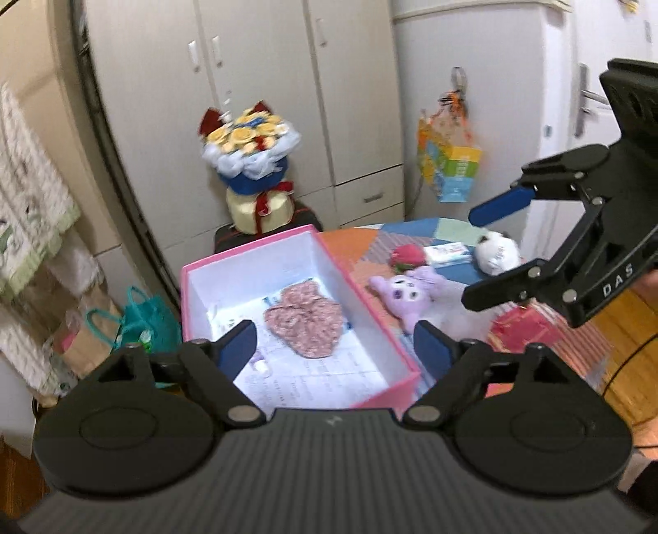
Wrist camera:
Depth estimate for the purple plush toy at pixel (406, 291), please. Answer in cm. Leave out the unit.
43.0
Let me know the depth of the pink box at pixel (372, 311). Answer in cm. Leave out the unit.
32.1
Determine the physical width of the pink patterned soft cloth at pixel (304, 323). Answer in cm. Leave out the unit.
10.2
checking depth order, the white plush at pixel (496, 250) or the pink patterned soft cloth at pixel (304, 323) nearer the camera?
pink patterned soft cloth
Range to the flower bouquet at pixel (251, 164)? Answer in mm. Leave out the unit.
719
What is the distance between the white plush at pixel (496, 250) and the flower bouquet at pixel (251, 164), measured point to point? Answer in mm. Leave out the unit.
581
